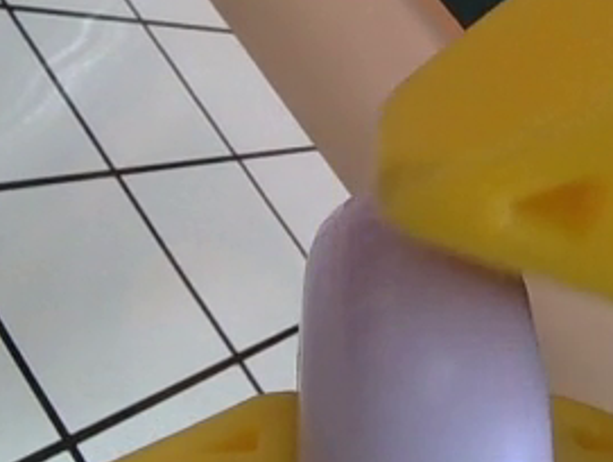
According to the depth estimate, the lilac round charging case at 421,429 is 6 cm from the camera.
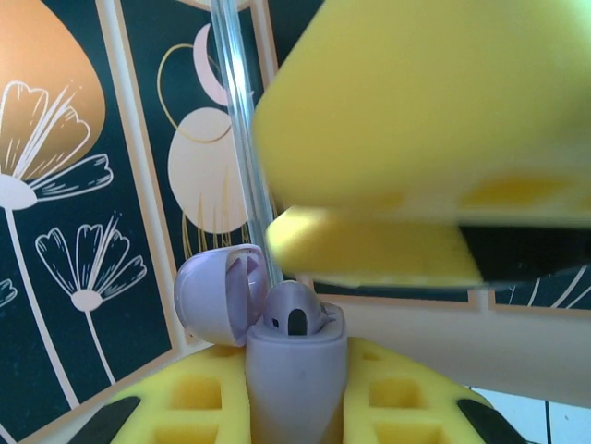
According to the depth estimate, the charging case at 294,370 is 6 cm from the camera.
